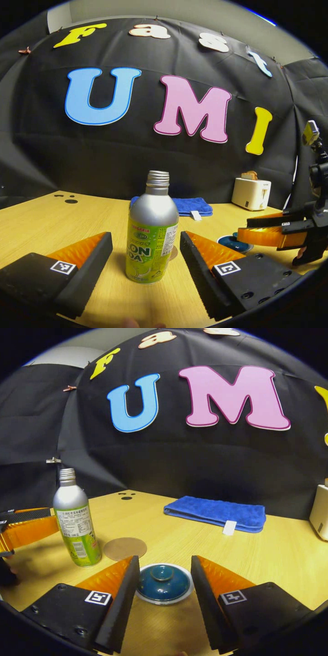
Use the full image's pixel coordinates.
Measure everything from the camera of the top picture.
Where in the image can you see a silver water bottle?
(152, 232)

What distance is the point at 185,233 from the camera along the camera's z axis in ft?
0.445

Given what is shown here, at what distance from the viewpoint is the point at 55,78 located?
40.9 cm

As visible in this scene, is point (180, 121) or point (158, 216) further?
point (180, 121)

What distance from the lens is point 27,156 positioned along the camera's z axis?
0.436 m

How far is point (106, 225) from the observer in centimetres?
33.6

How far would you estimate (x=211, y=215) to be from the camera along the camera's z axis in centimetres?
50.4

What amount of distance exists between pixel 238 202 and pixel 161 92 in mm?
707

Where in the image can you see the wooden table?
(15, 228)

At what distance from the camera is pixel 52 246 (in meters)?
0.176

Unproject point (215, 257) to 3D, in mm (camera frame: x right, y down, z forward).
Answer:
(43, 81, 86)

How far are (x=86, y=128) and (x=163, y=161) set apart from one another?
34.9cm

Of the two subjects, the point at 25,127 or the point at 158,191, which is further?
the point at 25,127

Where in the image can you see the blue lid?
(234,243)

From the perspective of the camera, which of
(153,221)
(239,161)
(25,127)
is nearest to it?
(153,221)

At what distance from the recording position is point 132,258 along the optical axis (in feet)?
0.489

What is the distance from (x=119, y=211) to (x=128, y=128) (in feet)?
1.160

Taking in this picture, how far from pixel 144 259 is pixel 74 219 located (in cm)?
30.3

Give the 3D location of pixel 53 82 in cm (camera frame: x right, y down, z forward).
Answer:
(-48.1, -42.9, 41.3)

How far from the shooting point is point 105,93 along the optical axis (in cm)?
48.5
